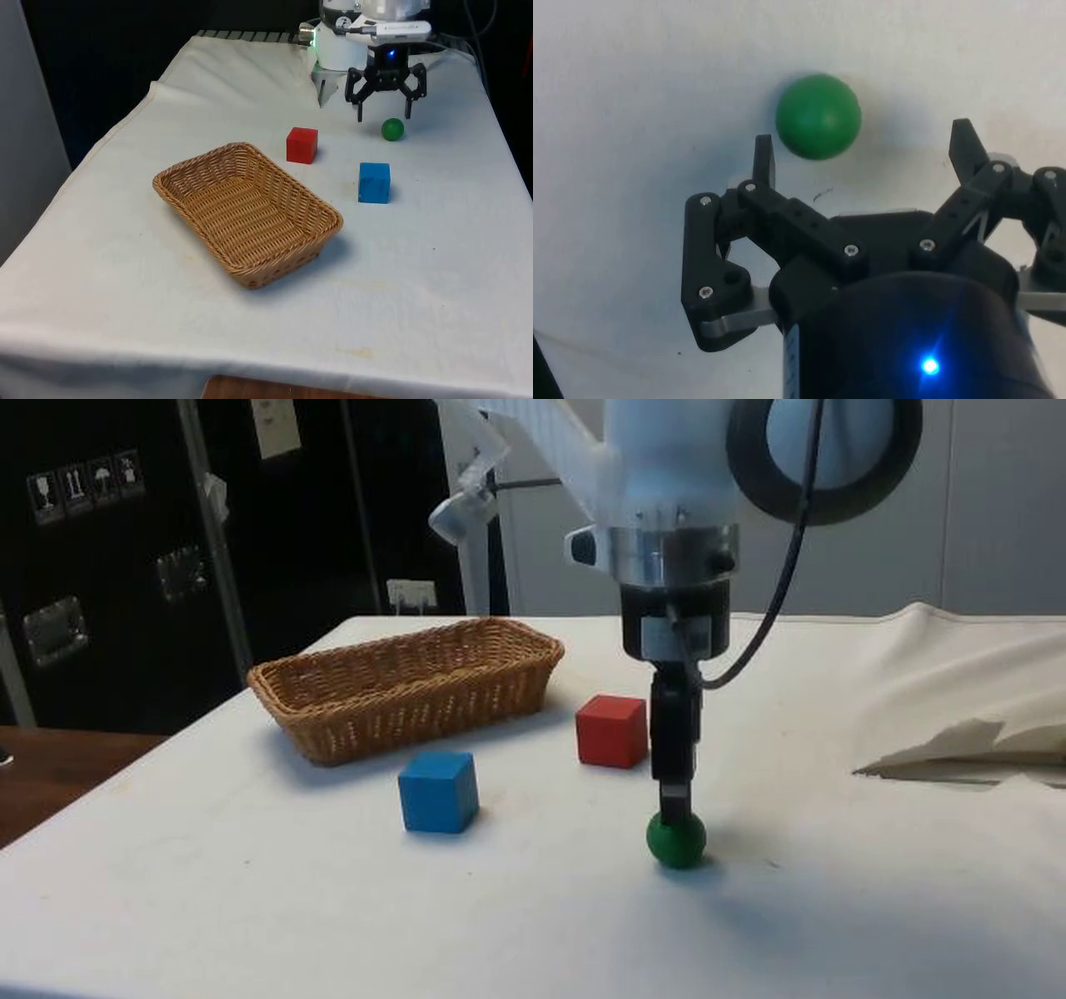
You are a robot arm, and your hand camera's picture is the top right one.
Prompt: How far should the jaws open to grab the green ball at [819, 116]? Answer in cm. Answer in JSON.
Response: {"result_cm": 4.3}

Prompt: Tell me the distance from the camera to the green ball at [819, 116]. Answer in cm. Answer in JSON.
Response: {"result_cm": 24.3}

